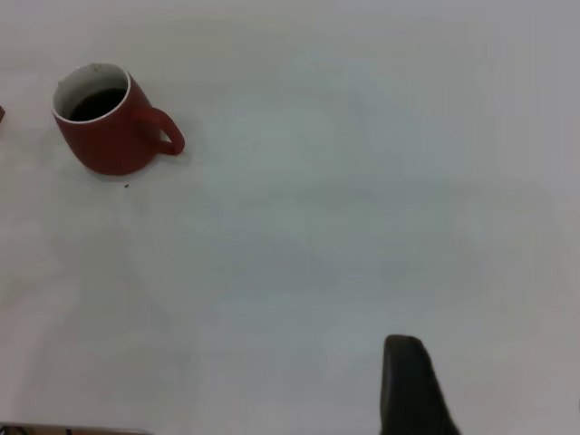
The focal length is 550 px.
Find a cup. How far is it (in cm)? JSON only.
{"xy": [104, 137], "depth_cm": 53.6}
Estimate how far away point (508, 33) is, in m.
0.653
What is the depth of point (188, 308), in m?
0.509
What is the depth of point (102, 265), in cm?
53.7
